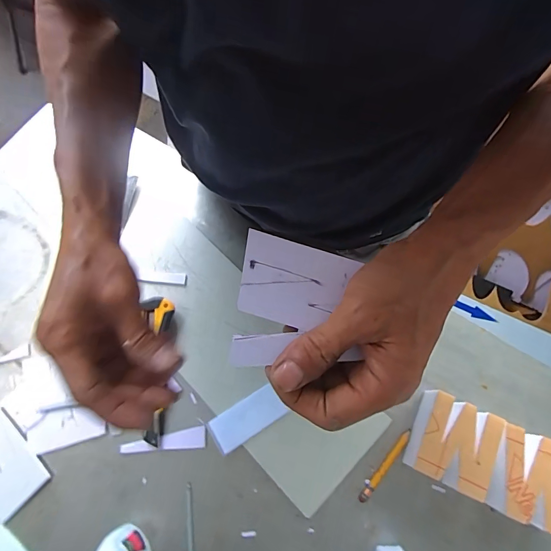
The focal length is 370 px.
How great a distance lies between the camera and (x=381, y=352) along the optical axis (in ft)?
0.658

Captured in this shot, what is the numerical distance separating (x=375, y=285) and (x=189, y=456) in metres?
0.329

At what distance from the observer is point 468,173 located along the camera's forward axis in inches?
10.06

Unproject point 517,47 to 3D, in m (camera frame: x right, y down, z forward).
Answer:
(0.126, -0.119, 0.193)

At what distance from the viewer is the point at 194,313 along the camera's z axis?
1.520 feet

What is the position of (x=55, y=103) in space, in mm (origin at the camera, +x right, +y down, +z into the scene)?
(-180, -141, 304)

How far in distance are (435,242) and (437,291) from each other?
29 millimetres

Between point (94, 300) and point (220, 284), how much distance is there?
0.794ft

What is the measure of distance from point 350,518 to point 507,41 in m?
0.429

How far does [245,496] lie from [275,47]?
1.372 ft

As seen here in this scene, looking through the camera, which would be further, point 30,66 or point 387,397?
point 30,66

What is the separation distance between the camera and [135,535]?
1.255 ft

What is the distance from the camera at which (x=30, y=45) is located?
1610 mm

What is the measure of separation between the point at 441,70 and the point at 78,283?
0.836 feet

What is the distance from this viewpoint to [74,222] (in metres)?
0.268

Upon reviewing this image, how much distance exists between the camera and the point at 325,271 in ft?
0.751

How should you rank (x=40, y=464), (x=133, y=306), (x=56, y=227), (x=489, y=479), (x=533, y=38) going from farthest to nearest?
(x=56, y=227)
(x=40, y=464)
(x=489, y=479)
(x=133, y=306)
(x=533, y=38)

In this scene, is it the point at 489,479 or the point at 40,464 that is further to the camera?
the point at 40,464

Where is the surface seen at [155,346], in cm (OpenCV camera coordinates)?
(-8.2, 4.8, 25.4)

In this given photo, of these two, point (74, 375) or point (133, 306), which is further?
point (133, 306)

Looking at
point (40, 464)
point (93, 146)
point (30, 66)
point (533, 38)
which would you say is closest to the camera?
point (533, 38)

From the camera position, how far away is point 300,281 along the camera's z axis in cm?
22.9

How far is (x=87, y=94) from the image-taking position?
306 mm
